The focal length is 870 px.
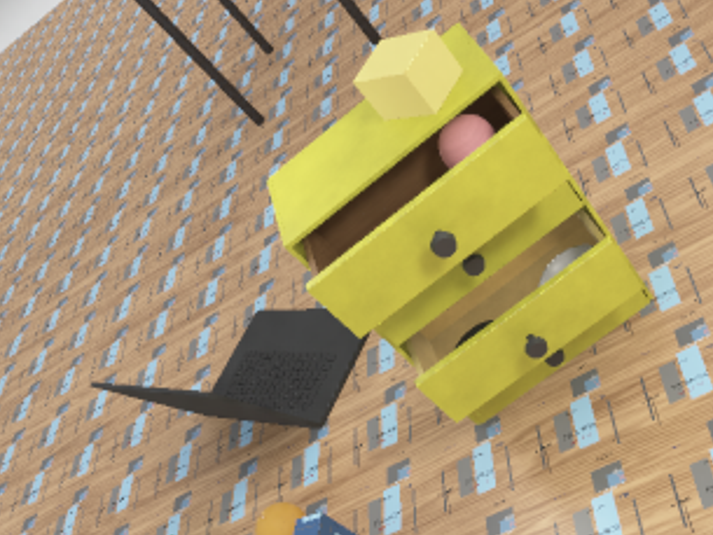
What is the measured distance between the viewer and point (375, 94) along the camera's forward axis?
98.7 cm

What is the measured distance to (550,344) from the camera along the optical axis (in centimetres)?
102.2

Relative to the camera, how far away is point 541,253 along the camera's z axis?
1.15 m

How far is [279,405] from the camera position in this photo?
4.927 ft

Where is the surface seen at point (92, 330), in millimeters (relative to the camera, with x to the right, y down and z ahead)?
(-637, 160, 2234)

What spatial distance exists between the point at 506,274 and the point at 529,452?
0.24m

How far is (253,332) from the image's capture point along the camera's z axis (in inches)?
67.34

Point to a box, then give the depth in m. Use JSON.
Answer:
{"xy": [407, 75], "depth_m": 0.927}

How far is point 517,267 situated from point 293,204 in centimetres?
31.9

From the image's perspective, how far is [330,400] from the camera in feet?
4.66

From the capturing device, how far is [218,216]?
2.18 m

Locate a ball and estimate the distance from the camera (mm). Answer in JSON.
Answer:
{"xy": [464, 139], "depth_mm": 965}

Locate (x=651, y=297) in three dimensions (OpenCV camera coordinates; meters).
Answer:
(0.393, 0.037, 1.122)

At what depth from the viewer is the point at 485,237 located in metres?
0.92
